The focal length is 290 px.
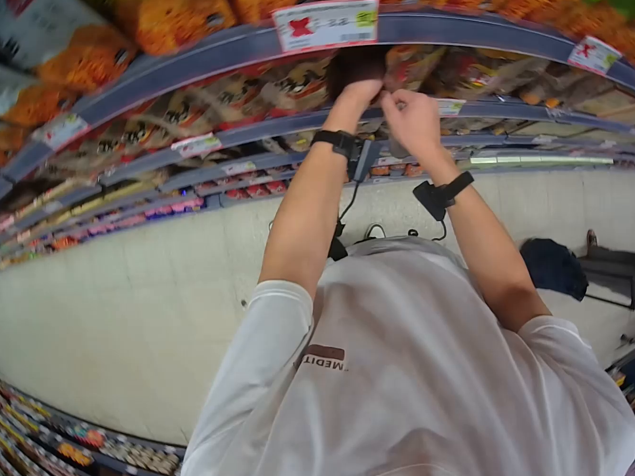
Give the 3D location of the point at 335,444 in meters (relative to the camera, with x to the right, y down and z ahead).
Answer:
(0.012, 0.155, 0.179)

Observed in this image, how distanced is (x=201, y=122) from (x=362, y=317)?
42.2 cm

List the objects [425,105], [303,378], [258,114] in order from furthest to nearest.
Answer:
1. [258,114]
2. [425,105]
3. [303,378]

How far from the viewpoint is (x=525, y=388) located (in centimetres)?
17.7

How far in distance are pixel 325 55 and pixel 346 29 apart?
0.106 metres

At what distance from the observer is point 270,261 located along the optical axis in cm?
34.7

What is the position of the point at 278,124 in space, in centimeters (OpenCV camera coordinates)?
(-8.2, -23.6, 57.2)

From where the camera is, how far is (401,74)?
382 mm

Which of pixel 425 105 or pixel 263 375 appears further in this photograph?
pixel 425 105

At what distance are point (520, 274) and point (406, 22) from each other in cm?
36.3

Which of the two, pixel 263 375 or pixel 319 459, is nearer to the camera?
pixel 319 459

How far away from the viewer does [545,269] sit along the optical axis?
1.172 meters

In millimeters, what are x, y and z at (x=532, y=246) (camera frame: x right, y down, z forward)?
(1190, 33, 1298)

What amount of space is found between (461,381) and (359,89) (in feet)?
1.339

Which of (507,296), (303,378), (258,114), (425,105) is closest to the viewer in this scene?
(303,378)

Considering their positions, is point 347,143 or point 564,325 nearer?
point 564,325

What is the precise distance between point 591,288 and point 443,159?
1256 mm

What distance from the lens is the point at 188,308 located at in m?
1.650

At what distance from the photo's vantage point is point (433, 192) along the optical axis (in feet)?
1.507

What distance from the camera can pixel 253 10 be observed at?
8.24 inches

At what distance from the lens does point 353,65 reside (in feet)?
1.358

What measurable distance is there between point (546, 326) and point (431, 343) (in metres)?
0.157

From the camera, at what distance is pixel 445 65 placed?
1.323ft
